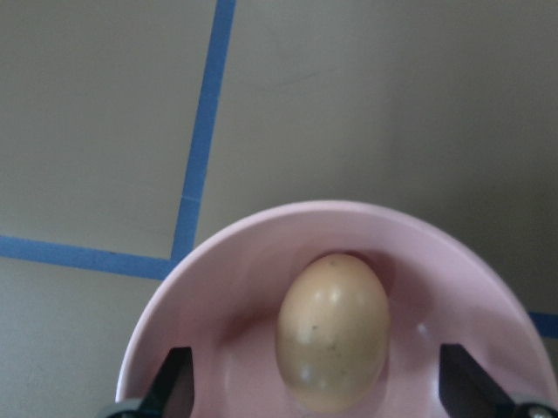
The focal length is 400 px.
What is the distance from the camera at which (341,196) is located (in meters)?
0.188

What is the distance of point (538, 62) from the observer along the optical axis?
0.191m

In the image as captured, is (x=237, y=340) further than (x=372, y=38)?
No

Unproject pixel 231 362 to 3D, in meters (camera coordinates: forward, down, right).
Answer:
(0.172, 0.066, -0.022)

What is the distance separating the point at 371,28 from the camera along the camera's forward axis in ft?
0.653

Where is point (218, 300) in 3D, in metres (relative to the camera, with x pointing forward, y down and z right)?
(0.161, 0.037, -0.026)

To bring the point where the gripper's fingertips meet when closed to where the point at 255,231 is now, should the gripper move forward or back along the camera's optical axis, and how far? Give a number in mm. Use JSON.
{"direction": "back", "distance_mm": 18}

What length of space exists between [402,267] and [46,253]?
165 millimetres

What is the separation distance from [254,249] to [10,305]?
0.426ft

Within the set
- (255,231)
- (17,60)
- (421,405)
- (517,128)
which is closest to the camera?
(255,231)

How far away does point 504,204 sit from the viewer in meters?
0.183

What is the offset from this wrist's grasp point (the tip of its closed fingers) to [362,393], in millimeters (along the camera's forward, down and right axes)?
(-13, 9, 17)

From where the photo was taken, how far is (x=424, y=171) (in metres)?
0.188

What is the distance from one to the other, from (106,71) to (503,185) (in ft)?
0.660

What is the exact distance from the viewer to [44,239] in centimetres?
19.6

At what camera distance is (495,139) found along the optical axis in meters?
0.187

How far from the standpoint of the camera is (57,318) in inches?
7.49

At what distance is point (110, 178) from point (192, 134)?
0.150ft

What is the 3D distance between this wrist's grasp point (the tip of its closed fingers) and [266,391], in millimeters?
30

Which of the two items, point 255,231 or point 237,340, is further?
point 237,340

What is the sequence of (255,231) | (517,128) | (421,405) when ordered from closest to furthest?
(255,231), (421,405), (517,128)

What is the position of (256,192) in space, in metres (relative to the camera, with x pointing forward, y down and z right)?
(0.191, -0.008, -0.012)

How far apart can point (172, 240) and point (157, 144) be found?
0.159ft

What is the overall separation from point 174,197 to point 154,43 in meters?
0.081

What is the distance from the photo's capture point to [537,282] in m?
0.177

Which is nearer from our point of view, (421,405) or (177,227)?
(421,405)

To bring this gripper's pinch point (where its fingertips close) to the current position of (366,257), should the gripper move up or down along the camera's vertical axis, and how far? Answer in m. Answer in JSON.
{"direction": "up", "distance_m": 0.039}
